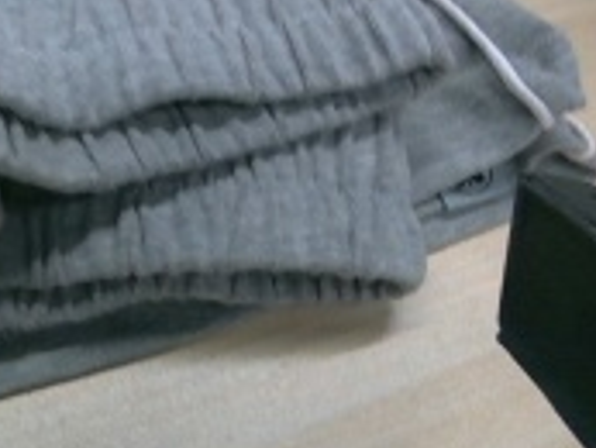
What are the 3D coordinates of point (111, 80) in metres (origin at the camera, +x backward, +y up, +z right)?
(-0.141, 0.028, -0.036)

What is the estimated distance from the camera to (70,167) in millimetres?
133

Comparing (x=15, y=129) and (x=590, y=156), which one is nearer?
(x=15, y=129)

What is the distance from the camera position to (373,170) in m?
0.164

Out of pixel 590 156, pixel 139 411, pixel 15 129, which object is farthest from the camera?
pixel 590 156

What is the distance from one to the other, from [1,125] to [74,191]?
0.018m

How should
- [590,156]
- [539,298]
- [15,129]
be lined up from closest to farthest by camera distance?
1. [539,298]
2. [15,129]
3. [590,156]

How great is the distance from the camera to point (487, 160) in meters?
0.181

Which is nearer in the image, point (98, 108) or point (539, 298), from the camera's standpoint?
point (539, 298)

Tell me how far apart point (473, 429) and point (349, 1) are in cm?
9.3

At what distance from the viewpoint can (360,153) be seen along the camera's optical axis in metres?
0.164

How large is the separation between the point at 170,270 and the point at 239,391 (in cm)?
3.1

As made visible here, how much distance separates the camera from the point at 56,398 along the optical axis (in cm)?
14.4

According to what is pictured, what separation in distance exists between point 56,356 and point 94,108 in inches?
1.96

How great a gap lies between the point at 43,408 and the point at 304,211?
0.064 meters

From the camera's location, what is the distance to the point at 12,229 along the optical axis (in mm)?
137

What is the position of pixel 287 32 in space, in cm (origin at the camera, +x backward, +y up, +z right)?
(-15.8, 4.1, -0.3)

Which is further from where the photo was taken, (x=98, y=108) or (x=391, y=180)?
(x=391, y=180)

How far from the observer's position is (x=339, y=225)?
153mm

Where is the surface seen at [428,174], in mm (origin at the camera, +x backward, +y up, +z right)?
(-180, 12, 29)

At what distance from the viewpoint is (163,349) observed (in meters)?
0.153

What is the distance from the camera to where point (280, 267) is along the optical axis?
14.5 cm

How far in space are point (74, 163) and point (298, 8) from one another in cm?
6.1
